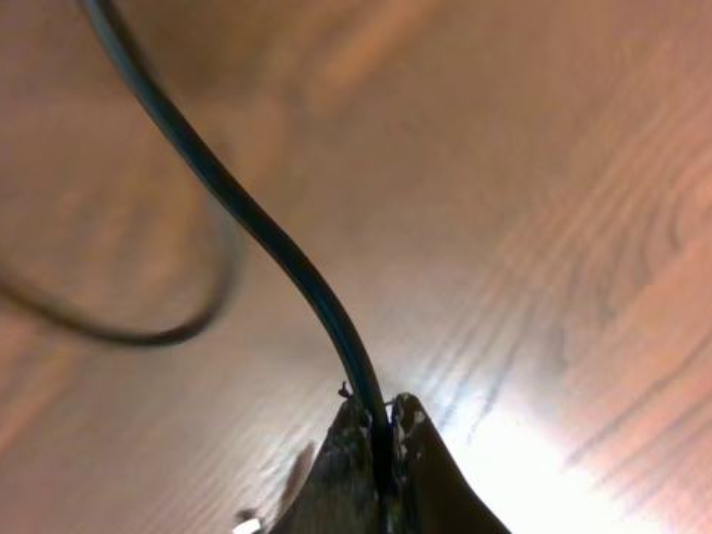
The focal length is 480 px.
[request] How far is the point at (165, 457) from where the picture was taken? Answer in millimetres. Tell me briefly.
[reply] Somewhere near 233 millimeters.
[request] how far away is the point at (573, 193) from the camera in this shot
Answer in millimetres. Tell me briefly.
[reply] Roughly 237 millimeters from the viewpoint.
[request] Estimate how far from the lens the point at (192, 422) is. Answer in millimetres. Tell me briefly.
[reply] 232 millimeters or so.
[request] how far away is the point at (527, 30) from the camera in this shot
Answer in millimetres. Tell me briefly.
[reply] 224 millimeters or so.
